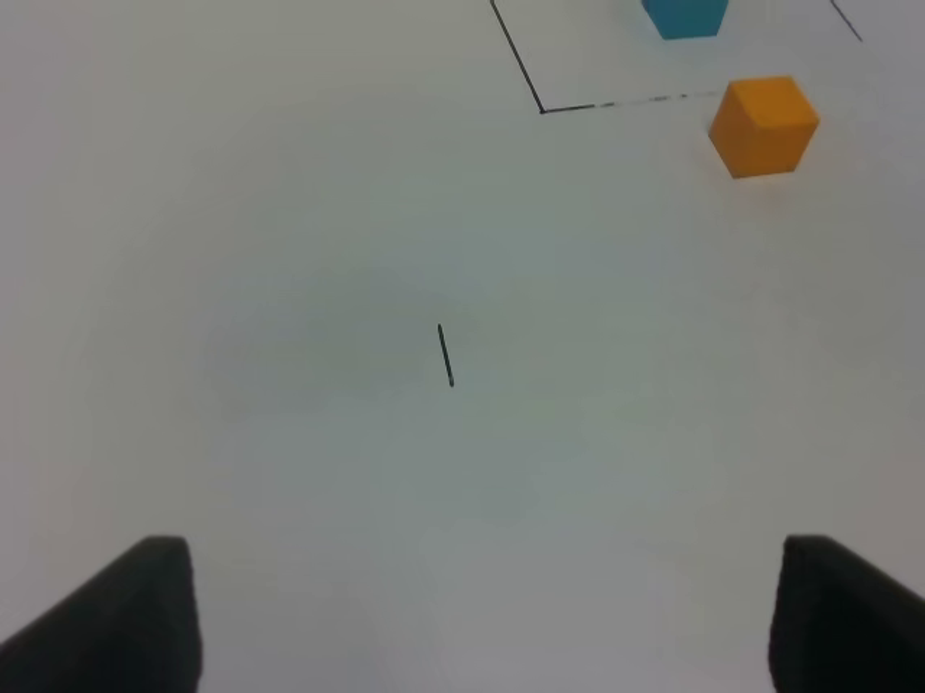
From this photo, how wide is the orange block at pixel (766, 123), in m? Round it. 0.06 meters, roughly.
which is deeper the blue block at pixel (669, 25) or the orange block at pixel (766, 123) The blue block is further away.
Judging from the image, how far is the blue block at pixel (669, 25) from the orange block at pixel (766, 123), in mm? Around 129 millimeters, point to point.
